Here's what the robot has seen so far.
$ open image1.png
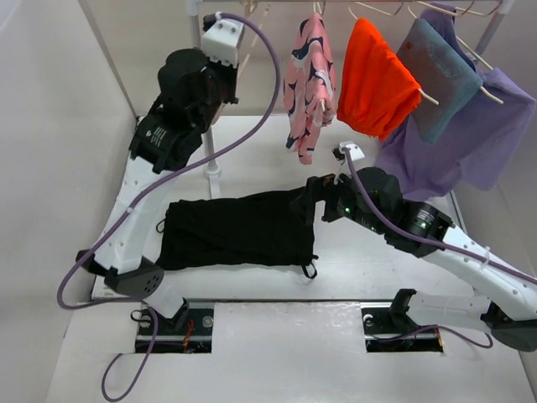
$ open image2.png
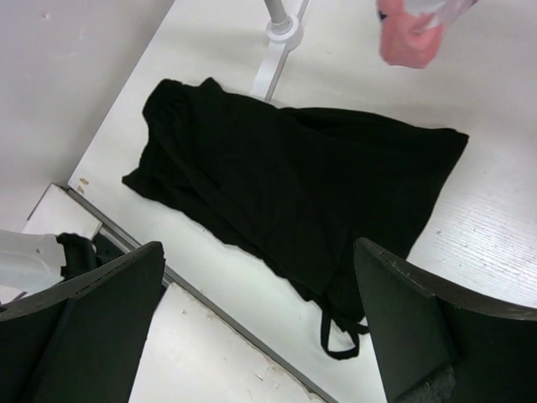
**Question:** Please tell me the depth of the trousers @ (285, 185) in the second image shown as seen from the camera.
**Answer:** 16.5 inches

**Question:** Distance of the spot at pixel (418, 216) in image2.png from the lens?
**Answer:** 14.6 inches

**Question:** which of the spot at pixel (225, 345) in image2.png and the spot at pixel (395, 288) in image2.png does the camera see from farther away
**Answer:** The spot at pixel (225, 345) in image2.png

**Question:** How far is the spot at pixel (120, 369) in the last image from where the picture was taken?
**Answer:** 4.2 inches

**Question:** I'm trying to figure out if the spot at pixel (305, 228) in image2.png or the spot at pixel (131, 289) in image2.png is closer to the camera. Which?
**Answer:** The spot at pixel (131, 289) in image2.png

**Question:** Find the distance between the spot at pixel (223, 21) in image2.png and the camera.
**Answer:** 24.5 inches

